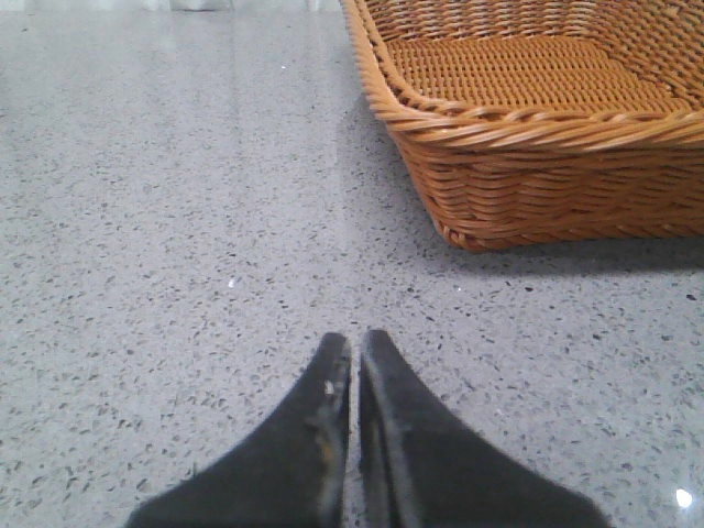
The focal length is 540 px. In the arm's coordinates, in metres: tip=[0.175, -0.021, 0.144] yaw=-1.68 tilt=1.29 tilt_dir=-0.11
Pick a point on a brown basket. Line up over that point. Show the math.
Brown basket: at (528, 144)
Where the gripper would land: (344, 496)
Offset right in the picture ~ 0.054 m
Offset up in the picture ~ 0.078 m
Picture right, in the arm's axes = (cos(yaw), sin(yaw)) = (cos(-1.68), sin(-1.68)) = (-0.109, -0.994)
Picture up, in the arm's axes = (-sin(yaw), cos(yaw)) = (0.994, -0.109)
Move = offset right * picture right + offset up * picture up = 0.054 * (-0.109, -0.994) + 0.078 * (0.994, -0.109) = (0.072, -0.062) m
New position = tip + move = (0.175, -0.021) + (0.072, -0.062) = (0.247, -0.083) m
Distance to move = sqrt(0.072**2 + (-0.062)**2) = 0.095 m
Lined up already (within 0.02 m)? 0.095 >= 0.02, so no
